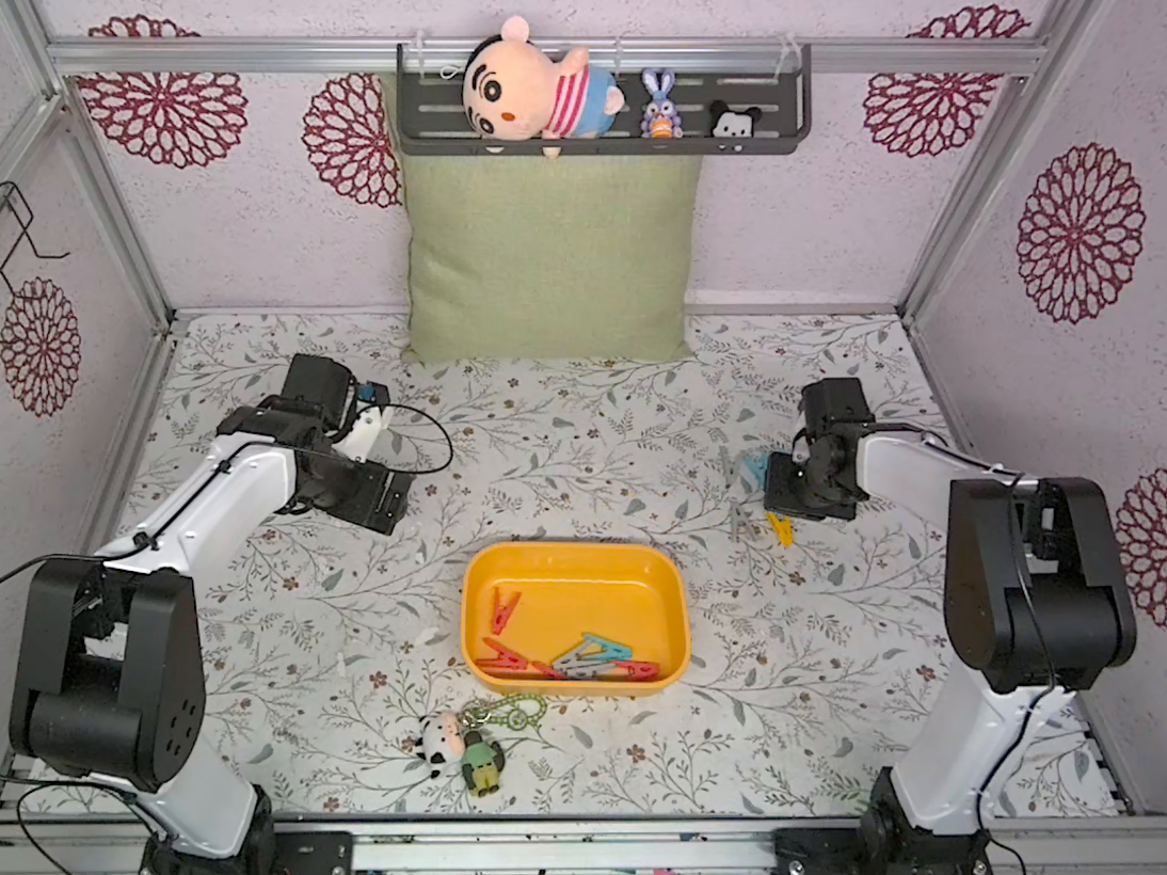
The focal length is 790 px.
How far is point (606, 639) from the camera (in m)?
0.900
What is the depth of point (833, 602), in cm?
93.9
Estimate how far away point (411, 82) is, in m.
0.954
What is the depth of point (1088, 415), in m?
0.932
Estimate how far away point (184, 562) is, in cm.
49.3
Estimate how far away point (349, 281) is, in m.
1.248
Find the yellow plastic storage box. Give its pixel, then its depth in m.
(636, 594), 0.935 m
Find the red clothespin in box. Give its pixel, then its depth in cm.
(501, 613), 91.9 cm
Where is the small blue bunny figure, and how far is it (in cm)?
(661, 121), 91.5 cm
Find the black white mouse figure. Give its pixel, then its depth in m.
(725, 123), 0.936 m
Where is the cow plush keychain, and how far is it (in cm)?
(438, 741), 81.5 cm
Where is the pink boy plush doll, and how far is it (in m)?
(514, 90), 0.857 m
